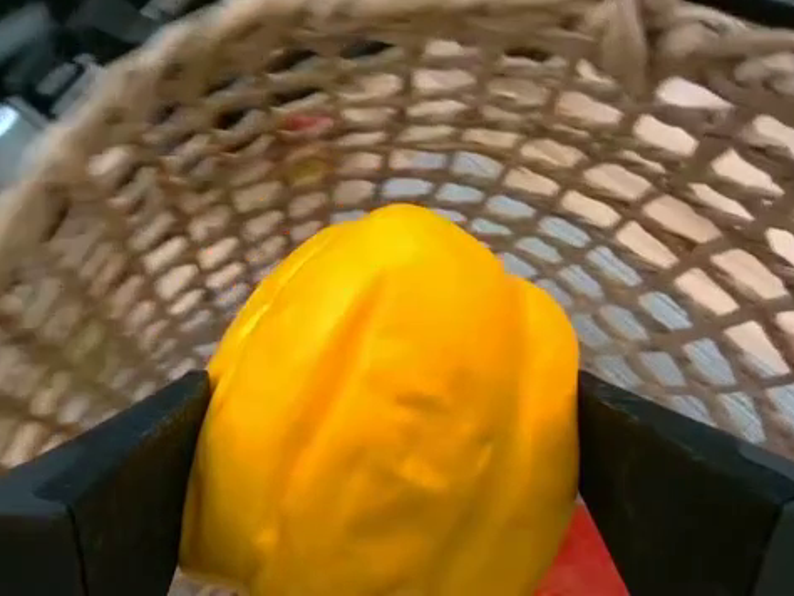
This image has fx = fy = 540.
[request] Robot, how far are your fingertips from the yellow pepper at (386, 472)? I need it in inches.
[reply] about 1.1 inches
